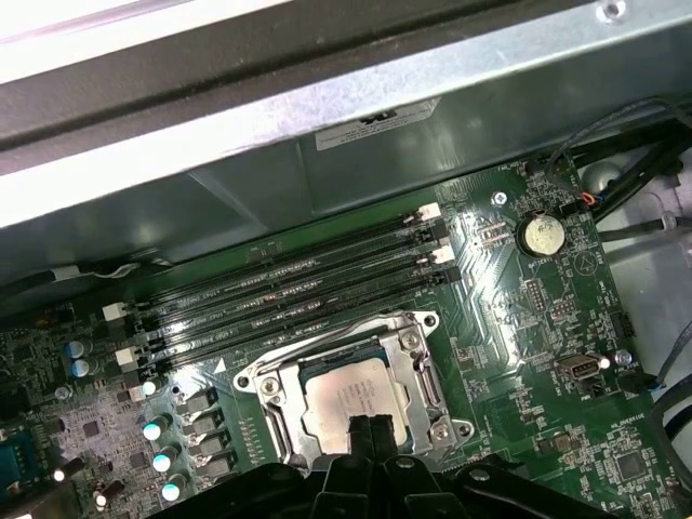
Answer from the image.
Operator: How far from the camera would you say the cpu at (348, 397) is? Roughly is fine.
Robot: Looks like 20 cm.
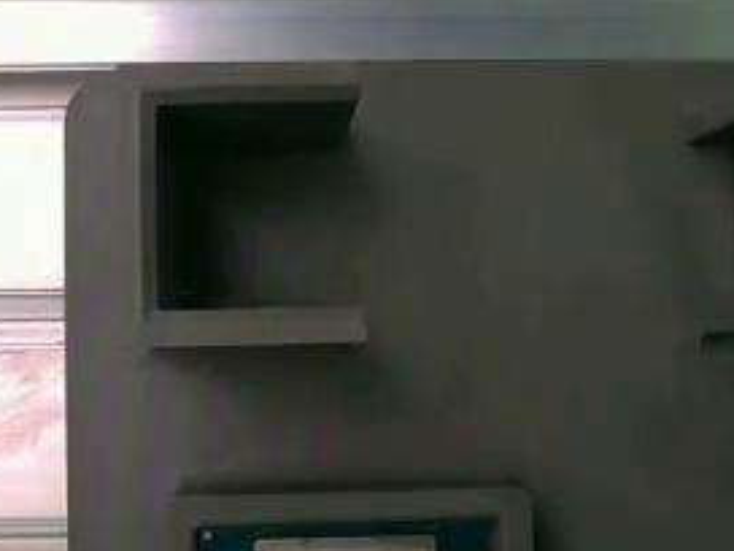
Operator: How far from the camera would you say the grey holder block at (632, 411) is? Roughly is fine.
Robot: Looks like 19 cm.
